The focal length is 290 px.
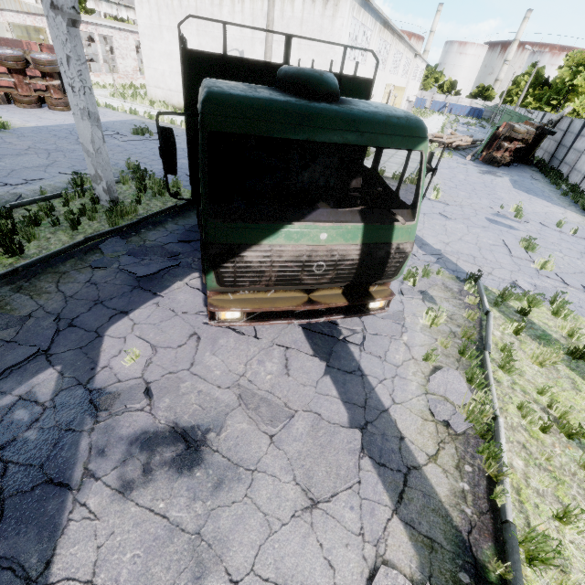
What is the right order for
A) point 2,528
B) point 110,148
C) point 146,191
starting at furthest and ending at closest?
point 110,148, point 146,191, point 2,528

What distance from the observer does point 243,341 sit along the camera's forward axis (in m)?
5.16

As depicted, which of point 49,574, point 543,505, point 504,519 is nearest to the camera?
point 49,574

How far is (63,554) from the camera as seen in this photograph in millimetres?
2818

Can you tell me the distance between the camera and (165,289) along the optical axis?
6055 millimetres

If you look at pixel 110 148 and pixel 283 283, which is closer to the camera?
pixel 283 283

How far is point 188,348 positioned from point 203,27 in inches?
999

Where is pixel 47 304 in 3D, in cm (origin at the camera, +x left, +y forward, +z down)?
(447, 534, 23)

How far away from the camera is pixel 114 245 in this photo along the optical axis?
23.3 ft

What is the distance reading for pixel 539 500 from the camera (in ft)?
12.3

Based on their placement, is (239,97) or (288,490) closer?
(239,97)

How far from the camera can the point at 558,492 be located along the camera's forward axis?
387 cm

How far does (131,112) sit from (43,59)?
15.8 ft

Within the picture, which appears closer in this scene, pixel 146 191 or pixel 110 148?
pixel 146 191

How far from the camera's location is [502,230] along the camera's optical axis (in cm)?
1149

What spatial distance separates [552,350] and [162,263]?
8302mm

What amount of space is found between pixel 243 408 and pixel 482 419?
3.51 meters

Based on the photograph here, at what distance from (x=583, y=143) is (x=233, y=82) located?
28612 mm

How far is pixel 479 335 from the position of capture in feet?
20.4

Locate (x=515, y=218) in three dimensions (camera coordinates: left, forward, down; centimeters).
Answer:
(-990, 1301, -331)

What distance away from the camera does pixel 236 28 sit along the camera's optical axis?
64.5 ft

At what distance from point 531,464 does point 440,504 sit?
1.66 m

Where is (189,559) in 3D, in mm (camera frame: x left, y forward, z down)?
(1020, 2900, 2651)
